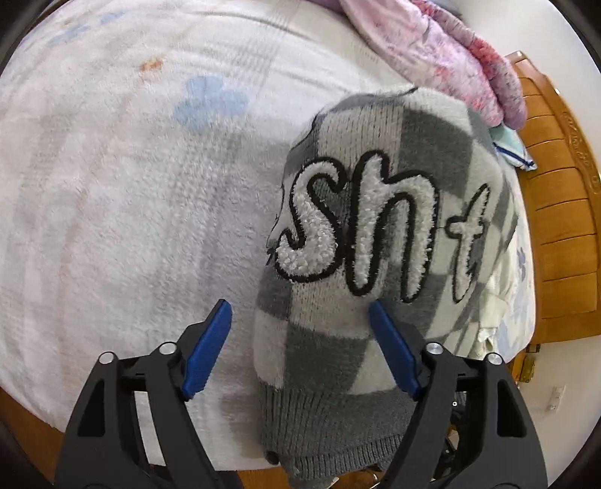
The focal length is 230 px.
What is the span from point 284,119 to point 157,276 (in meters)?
0.168

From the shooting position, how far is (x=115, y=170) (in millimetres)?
121

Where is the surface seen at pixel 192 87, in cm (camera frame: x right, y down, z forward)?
(-9.7, -13.9, 15.3)

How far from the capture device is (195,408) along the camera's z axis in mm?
126

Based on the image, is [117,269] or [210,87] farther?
[210,87]

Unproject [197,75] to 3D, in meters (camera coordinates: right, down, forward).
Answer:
(-0.096, -0.156, 0.155)

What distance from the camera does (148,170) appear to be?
134 millimetres

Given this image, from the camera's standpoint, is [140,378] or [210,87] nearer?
[140,378]

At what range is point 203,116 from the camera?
0.511 feet

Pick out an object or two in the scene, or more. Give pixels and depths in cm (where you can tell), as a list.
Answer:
- white fleece bed cover (124, 210): 12.4 cm
- wooden headboard (559, 210)

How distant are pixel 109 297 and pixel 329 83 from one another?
0.988ft

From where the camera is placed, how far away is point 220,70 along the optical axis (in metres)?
0.166

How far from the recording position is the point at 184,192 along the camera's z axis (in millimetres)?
145

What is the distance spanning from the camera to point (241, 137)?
16.9 cm

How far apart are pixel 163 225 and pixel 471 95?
0.764 metres

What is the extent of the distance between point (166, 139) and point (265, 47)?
16.9cm

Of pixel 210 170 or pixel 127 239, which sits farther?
pixel 210 170

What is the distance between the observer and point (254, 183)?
17.1cm
